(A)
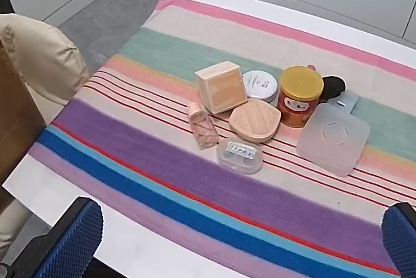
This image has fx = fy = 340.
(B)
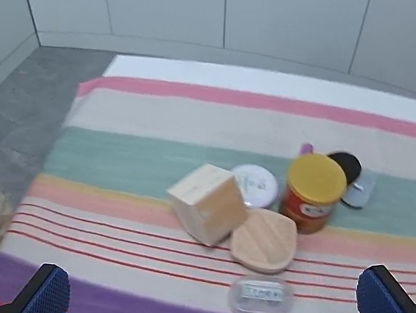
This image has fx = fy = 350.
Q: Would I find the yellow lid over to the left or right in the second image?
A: right
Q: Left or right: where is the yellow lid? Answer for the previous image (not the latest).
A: right
